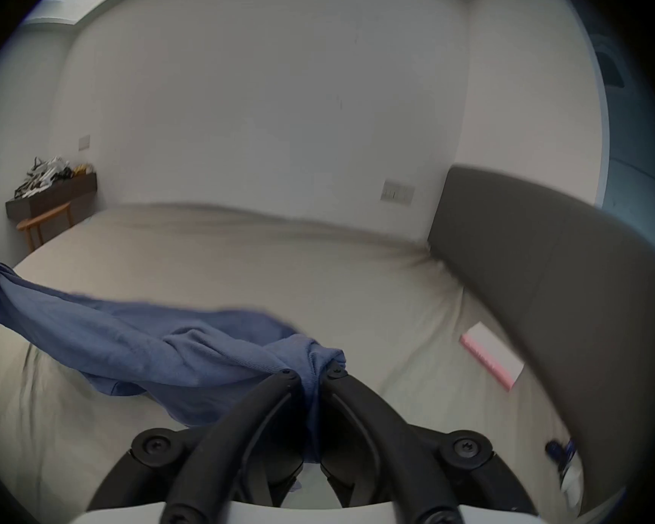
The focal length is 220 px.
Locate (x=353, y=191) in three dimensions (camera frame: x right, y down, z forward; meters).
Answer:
(0.135, -0.366, 1.075)

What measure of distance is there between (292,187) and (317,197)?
0.452ft

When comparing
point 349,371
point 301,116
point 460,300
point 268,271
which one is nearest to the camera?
point 349,371

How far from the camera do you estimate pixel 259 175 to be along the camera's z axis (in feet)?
3.294

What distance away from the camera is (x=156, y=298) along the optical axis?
0.409 meters

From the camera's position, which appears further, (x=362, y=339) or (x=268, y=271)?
(x=268, y=271)

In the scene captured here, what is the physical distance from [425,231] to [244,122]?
1162 mm

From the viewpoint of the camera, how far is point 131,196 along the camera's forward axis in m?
0.945

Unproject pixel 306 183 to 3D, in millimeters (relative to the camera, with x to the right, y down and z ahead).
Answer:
(-103, -399, 1042)

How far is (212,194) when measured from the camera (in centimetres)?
101.8

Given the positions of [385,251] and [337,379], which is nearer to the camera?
[337,379]

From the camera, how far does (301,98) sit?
0.842 metres

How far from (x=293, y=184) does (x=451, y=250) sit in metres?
0.845

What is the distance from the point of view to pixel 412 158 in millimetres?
1005

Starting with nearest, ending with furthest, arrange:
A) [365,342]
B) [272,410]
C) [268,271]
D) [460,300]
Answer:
[272,410] < [365,342] < [268,271] < [460,300]

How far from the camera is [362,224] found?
1.161m

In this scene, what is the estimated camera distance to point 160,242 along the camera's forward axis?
64.2cm

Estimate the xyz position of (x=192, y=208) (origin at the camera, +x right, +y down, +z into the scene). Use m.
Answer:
(-0.739, -0.306, 1.010)

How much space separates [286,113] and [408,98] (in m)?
0.626

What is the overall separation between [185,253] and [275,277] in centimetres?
32.8

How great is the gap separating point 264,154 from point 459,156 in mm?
1040

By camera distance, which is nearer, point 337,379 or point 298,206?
point 337,379

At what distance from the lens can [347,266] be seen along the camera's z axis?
2.468 feet
